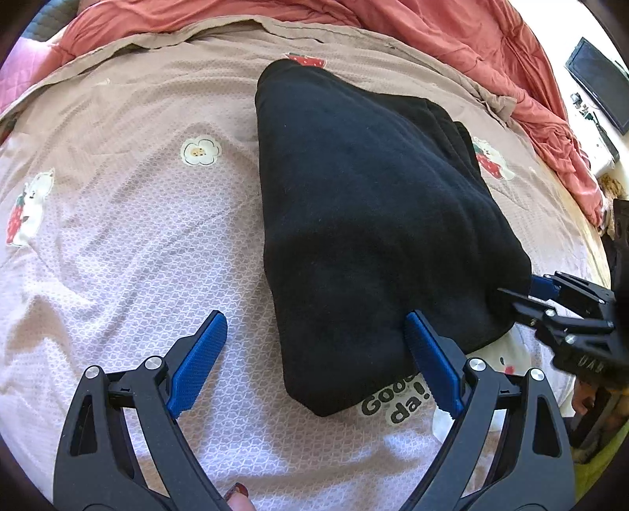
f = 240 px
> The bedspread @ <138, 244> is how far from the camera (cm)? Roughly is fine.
12 cm
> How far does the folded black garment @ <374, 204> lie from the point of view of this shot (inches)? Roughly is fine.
4 in
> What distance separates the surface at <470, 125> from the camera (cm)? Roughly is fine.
30 cm
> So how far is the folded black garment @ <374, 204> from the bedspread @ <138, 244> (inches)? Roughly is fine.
6 in
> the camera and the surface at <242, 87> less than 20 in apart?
yes
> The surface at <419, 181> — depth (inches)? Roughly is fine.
4 in
